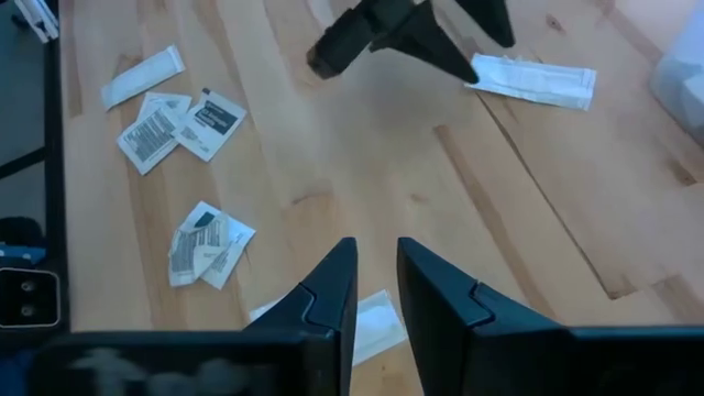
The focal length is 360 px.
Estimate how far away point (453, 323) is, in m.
0.07
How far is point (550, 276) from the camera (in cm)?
22.4
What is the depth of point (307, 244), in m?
0.26
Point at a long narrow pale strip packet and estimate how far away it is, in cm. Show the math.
Position in the image: (162, 65)
Edge pixels: (102, 96), (179, 57)
Apparent size = sqrt((179 - 102)^2 + (96 - 57)^2) = 86 px
Physical size ≈ 8.8 cm
Distance = focal length * physical size / apparent size = 360 * 8.8 / 86 = 36.8 cm
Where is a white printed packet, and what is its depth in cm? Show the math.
Position in the image: (213, 119)
Edge pixels: (191, 150), (227, 99)
Apparent size = sqrt((227 - 191)^2 + (150 - 99)^2) = 62 px
Physical size ≈ 5.6 cm
Distance = focal length * physical size / apparent size = 360 * 5.6 / 62 = 32.5 cm
